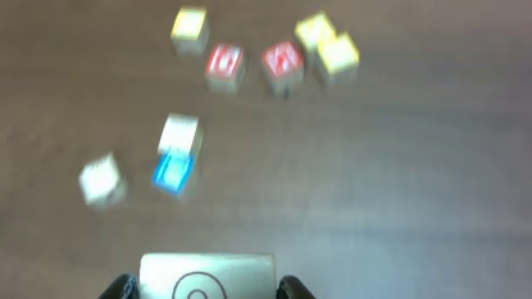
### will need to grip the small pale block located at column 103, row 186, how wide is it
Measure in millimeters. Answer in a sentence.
Width-wise, the small pale block located at column 103, row 186 comes in at 38 mm.

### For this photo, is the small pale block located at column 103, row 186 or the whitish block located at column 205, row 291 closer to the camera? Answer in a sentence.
Between the whitish block located at column 205, row 291 and the small pale block located at column 103, row 186, the nearer to the camera turns out to be the whitish block.

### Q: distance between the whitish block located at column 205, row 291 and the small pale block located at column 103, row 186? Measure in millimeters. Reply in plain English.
Straight-line distance, the whitish block located at column 205, row 291 to the small pale block located at column 103, row 186: 300 mm.

